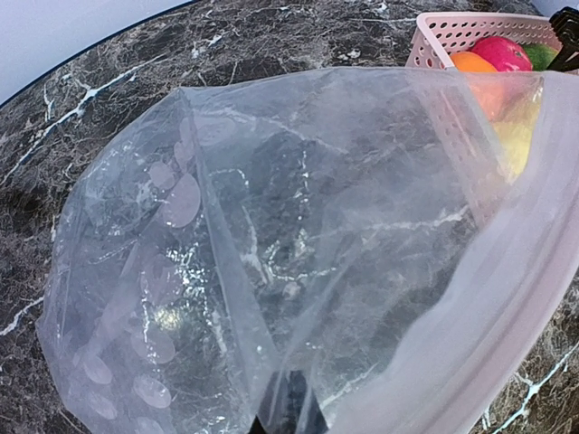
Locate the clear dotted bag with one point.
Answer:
[272, 235]

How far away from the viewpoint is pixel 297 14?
320 mm

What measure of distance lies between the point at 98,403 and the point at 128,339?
80 millimetres

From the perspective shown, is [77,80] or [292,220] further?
[77,80]

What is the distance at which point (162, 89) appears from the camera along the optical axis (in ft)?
0.977

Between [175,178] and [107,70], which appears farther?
[107,70]

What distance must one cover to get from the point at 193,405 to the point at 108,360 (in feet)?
0.289

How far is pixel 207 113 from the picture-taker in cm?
28.7

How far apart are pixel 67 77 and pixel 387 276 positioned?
1.449 ft

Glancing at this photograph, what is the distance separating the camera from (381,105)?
0.929 ft

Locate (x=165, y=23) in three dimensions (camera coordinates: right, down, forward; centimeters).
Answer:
(-14.9, -24.9, 32.3)

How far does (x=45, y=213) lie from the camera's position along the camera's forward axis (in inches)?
10.64

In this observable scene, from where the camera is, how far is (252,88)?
29.3 cm

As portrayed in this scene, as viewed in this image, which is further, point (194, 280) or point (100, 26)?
point (100, 26)

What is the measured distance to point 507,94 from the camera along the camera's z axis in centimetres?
25.0

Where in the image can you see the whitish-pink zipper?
(493,330)

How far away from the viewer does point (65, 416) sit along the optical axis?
0.222m

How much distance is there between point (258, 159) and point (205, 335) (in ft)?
0.525

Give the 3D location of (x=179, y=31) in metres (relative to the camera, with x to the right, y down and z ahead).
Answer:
(-0.125, -0.228, 0.318)
